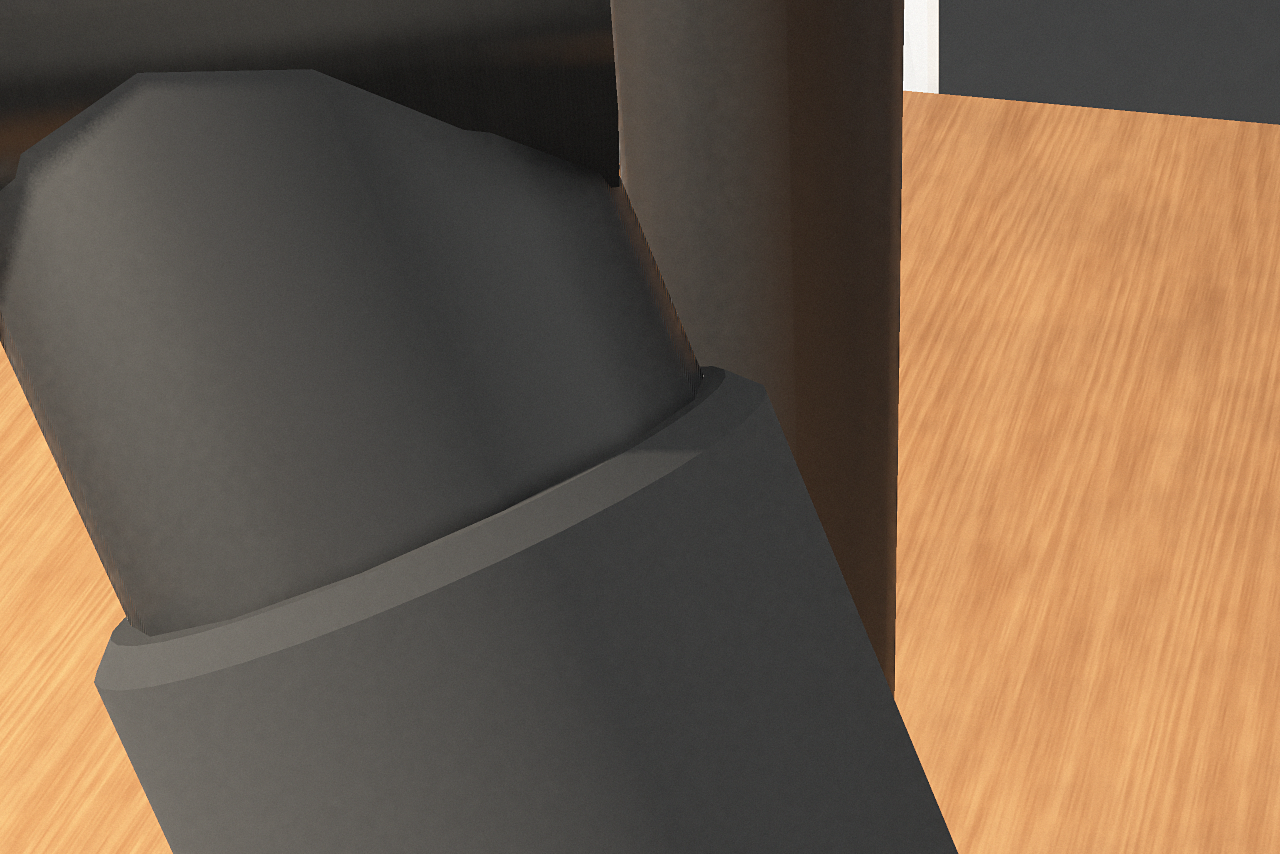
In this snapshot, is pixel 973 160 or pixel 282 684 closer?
pixel 282 684

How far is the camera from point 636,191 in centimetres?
54.4

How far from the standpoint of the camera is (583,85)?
0.223 metres

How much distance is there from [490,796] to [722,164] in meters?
0.313

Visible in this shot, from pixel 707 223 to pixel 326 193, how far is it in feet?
1.040

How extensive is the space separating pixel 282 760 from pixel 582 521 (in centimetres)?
3.3

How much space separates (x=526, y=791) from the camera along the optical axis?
0.724ft

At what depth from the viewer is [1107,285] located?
51.12 inches

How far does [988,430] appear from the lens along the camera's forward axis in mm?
1208

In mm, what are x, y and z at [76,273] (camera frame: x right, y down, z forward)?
(-48, -13, 223)

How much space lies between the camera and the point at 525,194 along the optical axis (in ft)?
0.748

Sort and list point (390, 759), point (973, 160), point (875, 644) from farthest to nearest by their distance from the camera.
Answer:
point (973, 160) > point (875, 644) > point (390, 759)

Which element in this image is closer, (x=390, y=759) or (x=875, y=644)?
(x=390, y=759)

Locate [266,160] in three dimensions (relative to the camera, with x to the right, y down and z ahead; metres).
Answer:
(-0.031, -0.022, 0.219)

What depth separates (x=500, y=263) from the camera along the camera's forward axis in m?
0.226

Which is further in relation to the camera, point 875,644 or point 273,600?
point 875,644

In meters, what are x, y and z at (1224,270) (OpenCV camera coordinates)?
(0.293, -0.079, 1.302)

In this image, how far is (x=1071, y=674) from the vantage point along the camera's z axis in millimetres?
1069

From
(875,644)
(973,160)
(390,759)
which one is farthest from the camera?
(973,160)

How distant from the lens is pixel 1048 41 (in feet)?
9.493

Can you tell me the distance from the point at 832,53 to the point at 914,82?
1096 millimetres

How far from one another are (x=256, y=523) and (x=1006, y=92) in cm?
264.4

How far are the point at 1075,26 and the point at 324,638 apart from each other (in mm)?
2787
